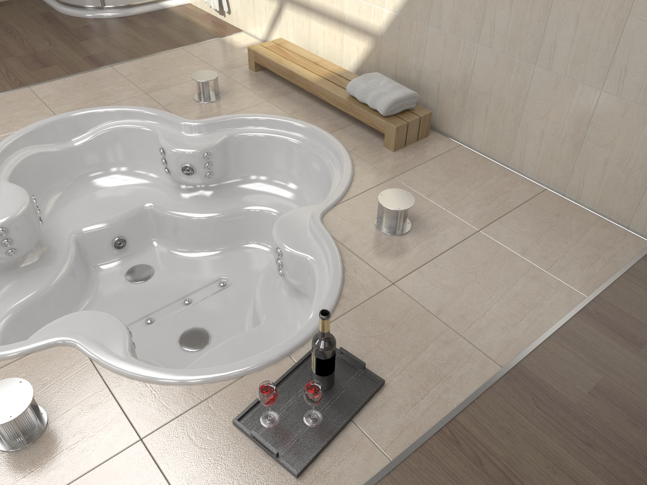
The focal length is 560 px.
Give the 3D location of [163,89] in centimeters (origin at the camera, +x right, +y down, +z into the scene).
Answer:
(-93, -89, 327)

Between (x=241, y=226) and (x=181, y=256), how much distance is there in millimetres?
370

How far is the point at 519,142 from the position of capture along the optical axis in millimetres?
2597

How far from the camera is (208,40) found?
153 inches

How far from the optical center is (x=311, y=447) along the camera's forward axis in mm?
1549

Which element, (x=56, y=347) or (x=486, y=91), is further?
(x=486, y=91)

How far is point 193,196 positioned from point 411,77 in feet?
4.40

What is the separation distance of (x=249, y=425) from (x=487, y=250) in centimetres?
117

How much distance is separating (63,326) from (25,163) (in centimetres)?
125

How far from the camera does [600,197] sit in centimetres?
239

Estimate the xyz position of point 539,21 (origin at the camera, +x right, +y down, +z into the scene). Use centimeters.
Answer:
(88, -90, 228)

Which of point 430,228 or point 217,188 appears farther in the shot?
point 217,188

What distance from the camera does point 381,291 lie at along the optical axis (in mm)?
2034

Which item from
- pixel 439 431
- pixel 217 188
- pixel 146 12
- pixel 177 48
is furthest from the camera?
pixel 146 12

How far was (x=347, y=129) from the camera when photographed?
295 centimetres

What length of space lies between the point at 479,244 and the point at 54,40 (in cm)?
324

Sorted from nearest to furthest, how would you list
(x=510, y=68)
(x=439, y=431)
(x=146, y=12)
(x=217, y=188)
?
(x=439, y=431) → (x=510, y=68) → (x=217, y=188) → (x=146, y=12)

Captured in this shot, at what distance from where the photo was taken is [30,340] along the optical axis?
1807mm

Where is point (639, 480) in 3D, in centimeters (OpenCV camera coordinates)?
(85, 64, 150)

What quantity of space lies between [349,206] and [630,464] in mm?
1380

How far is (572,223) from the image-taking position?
2367 millimetres

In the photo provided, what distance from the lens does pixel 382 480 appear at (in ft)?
4.89
